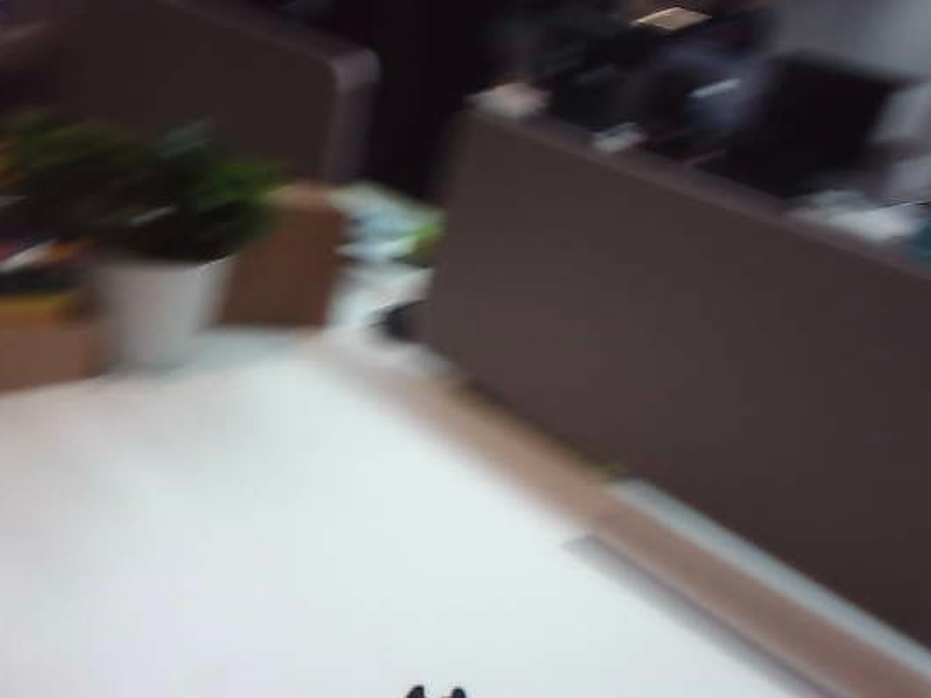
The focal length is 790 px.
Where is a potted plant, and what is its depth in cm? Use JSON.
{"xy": [169, 207], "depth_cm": 83.1}
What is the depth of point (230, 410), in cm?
87.5
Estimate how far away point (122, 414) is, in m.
0.82
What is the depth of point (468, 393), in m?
1.06
